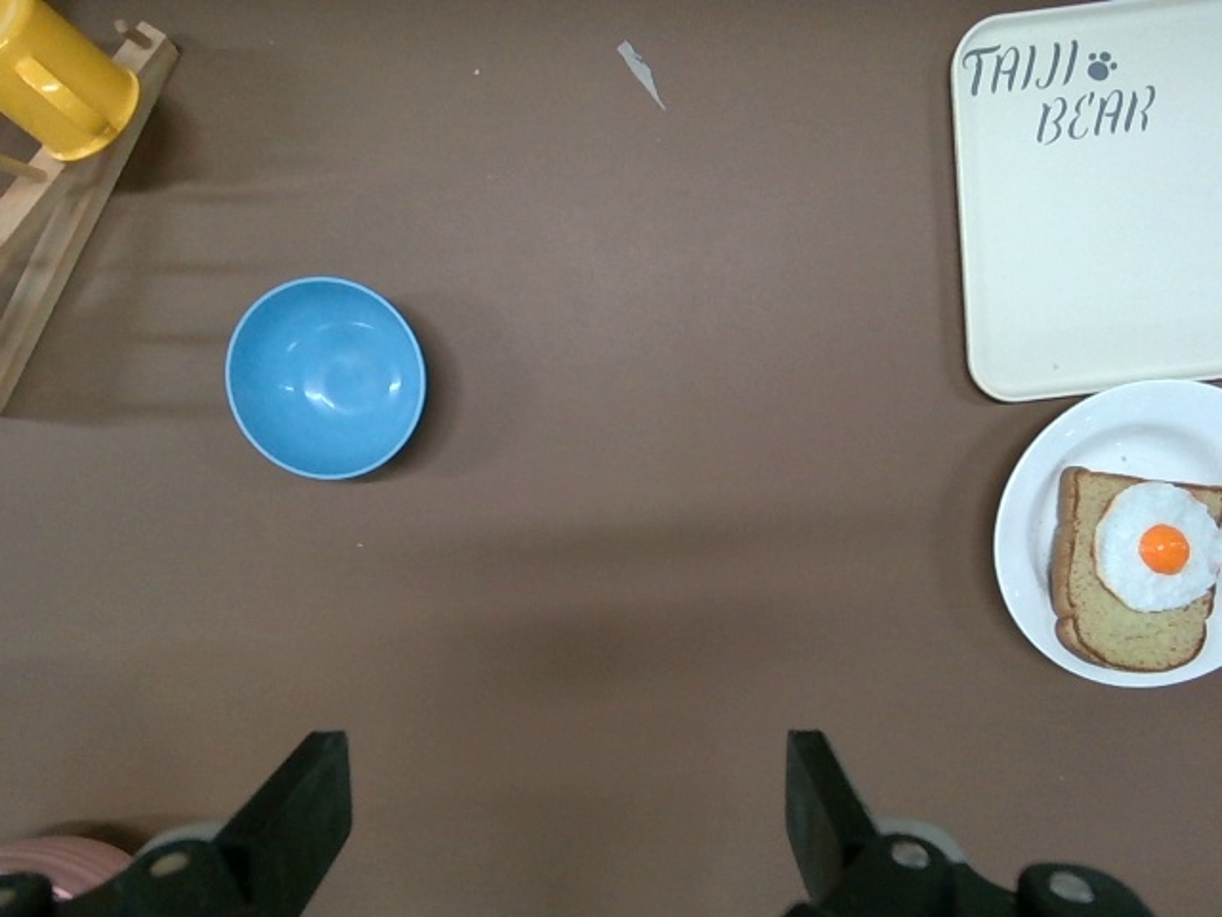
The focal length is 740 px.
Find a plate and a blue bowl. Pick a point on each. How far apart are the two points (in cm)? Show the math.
Plate: pixel (1156, 430), depth ≈ 52.2 cm
Blue bowl: pixel (325, 363), depth ≈ 52.8 cm
Offset across the image ≈ 59.4 cm
Depth offset = 52.8 - 52.2 = 0.6 cm
Total distance = √(offset across the image² + depth offset²) = √(59.4² + 0.6²) = 59.4 cm
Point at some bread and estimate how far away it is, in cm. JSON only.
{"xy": [1114, 635], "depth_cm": 51.9}
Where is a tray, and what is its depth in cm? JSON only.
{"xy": [1089, 113], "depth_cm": 51.2}
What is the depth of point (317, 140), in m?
0.523
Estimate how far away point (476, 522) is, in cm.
55.2
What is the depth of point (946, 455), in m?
0.542
